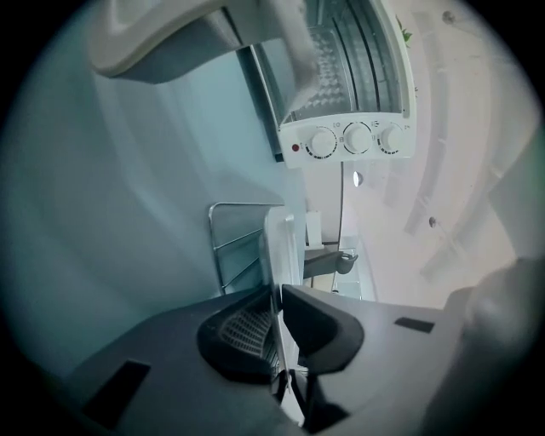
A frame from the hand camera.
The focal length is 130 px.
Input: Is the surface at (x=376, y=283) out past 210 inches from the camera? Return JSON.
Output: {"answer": false}
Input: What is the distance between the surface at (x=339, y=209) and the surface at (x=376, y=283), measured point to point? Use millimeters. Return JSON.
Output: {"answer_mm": 3004}
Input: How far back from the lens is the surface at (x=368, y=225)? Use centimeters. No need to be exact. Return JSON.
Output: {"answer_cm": 354}
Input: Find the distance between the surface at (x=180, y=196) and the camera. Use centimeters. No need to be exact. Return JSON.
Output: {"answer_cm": 6}
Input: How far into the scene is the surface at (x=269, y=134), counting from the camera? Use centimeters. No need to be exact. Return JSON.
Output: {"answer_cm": 22}
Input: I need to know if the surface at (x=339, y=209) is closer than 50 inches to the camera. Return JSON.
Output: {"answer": true}
